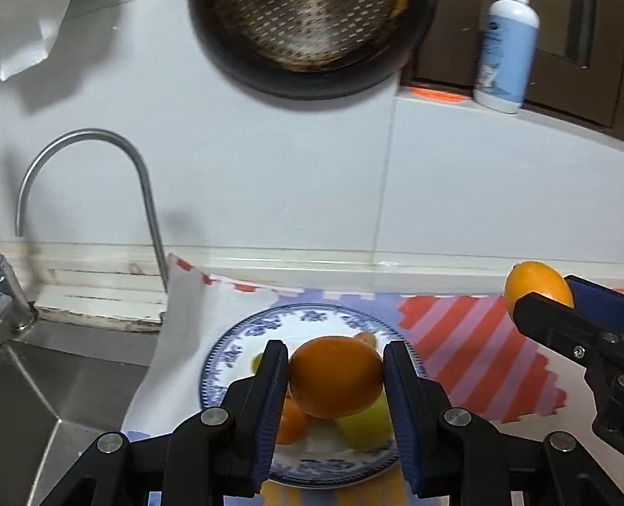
What's the spatial distance between the spot at (x=323, y=296) and the spot at (x=505, y=404) (mm)?
=> ~245 mm.
how far away is the spot at (x=327, y=270) from the camera in this shot
Answer in mm.
=> ~424 mm.
Tell me the depth offset from the spot at (x=126, y=117) to the spot at (x=323, y=296). Answer in mm.
=> ~96 mm.
Give me the difference in range between the spot at (x=474, y=326) and the spot at (x=505, y=404), the first being farther. Answer in mm.
=> ~100 mm.
500 mm — is the spot at (x=206, y=103) closer than that to the camera? Reply YES or NO.
=> YES.
How far is the spot at (x=177, y=376) from me, looking through this camera (mm)?
=> ~321 mm.
how far is the spot at (x=126, y=117) from the spot at (x=177, y=376) in real life
Answer in mm.
=> ~279 mm.
Measure the straight-line distance from the spot at (x=474, y=326) to the spot at (x=327, y=270). Answer in mm.
=> ~196 mm.
